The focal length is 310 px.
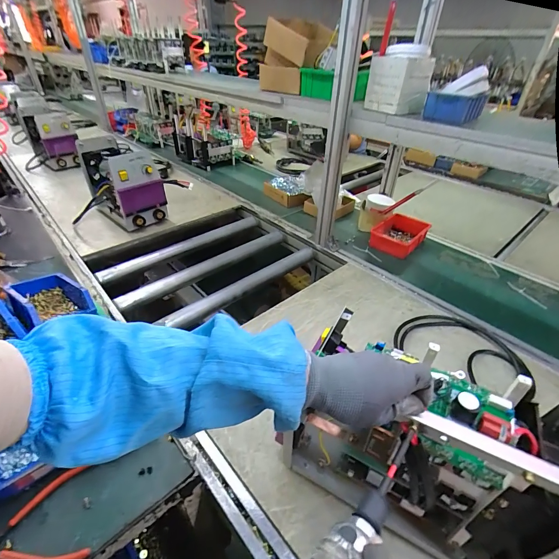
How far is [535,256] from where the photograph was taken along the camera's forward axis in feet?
3.401

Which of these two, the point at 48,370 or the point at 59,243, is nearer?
the point at 48,370

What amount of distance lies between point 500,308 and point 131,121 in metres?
2.346

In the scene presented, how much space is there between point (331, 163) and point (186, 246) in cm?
54.9

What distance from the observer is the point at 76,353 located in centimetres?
23.2

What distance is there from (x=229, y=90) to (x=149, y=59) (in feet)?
2.928

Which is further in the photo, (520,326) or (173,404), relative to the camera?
(520,326)

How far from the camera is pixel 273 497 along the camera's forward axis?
17.91 inches

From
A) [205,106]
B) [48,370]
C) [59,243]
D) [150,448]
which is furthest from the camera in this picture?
[205,106]

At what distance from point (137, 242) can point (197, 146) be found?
772mm

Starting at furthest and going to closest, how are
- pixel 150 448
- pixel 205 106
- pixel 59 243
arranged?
pixel 205 106 > pixel 59 243 > pixel 150 448

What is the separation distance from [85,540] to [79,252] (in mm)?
824

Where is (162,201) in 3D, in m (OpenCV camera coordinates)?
(-0.410, -0.273, 1.082)

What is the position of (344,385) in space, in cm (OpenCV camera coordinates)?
(5.9, 9.7, 28.4)

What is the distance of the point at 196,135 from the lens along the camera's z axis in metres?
1.627

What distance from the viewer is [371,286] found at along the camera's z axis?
86.2 cm

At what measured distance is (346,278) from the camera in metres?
0.881

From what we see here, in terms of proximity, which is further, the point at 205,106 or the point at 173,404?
the point at 205,106

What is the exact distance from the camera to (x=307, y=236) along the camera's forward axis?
1099 mm

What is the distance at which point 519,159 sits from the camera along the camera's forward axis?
574 mm

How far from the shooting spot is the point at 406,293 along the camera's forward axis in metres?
0.845

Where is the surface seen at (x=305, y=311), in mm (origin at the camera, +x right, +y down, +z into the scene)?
(65, 80, 775)

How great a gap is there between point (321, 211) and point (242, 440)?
693mm
